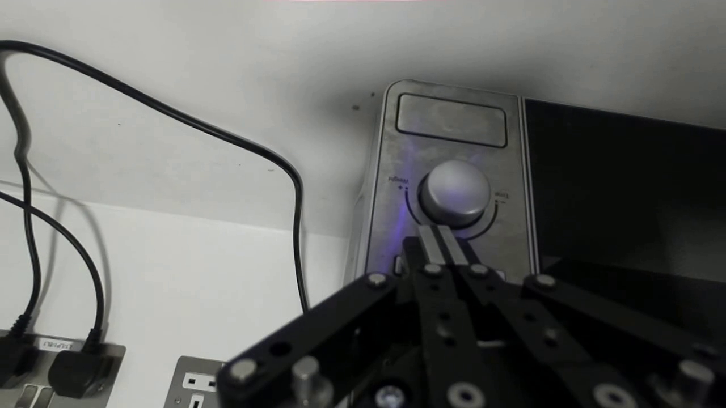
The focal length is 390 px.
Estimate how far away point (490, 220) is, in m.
0.184
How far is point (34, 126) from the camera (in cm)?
34.3
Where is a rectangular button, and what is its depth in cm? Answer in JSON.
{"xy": [439, 118], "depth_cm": 20.9}
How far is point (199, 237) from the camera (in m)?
0.487
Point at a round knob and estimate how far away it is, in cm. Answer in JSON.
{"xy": [455, 193], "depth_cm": 17.8}
